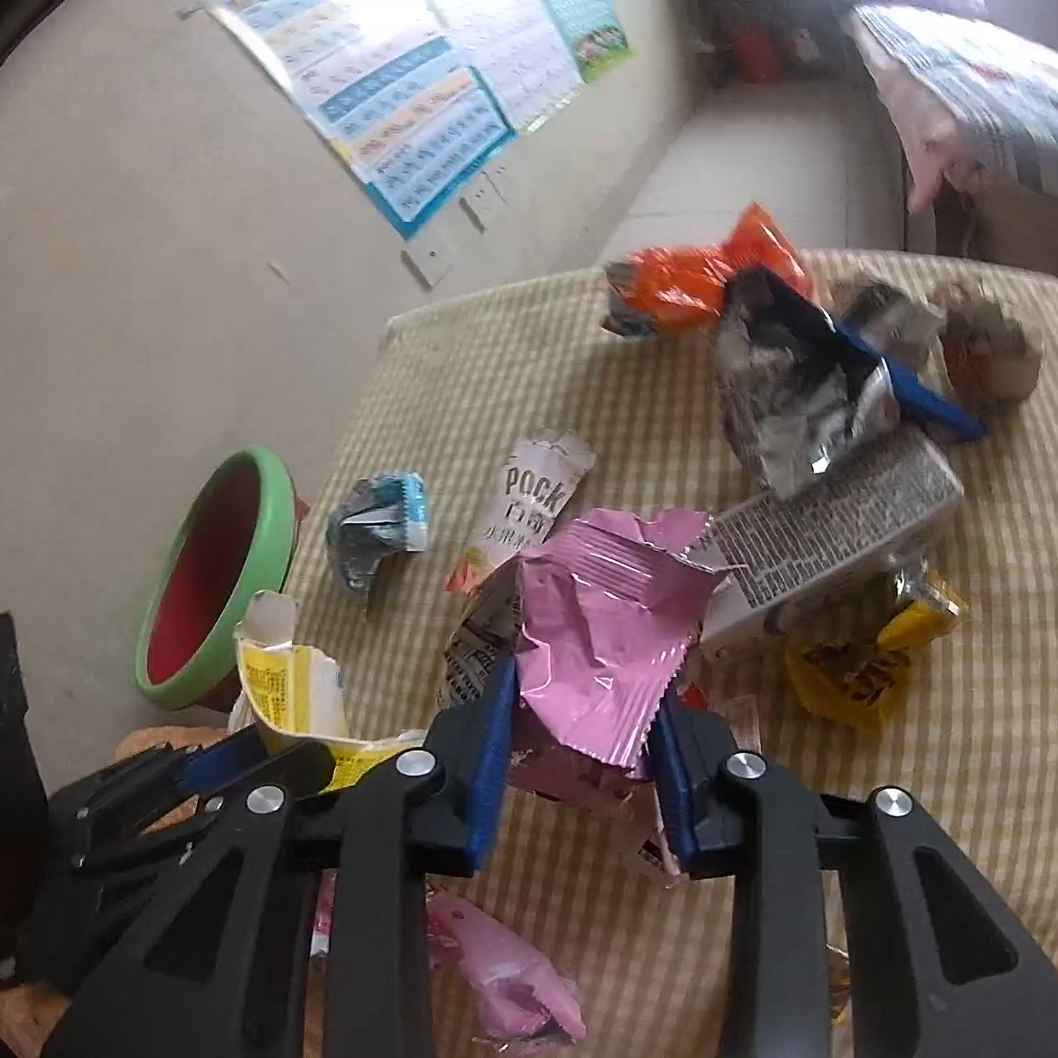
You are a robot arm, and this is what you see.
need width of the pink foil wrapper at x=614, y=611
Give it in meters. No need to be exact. 0.04 m
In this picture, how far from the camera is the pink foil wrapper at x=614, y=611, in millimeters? 119 mm
